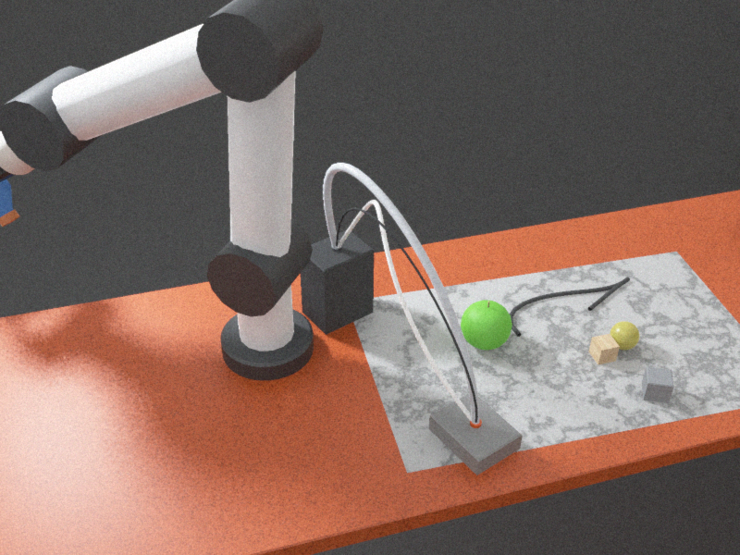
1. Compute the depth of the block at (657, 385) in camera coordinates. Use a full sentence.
The block at (657, 385) is at a depth of 1.22 m.
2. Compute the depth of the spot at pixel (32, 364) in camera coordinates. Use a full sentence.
The spot at pixel (32, 364) is at a depth of 1.29 m.
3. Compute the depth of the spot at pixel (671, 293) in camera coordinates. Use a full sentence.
The spot at pixel (671, 293) is at a depth of 1.43 m.
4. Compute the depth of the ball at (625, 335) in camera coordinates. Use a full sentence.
The ball at (625, 335) is at a depth of 1.30 m.
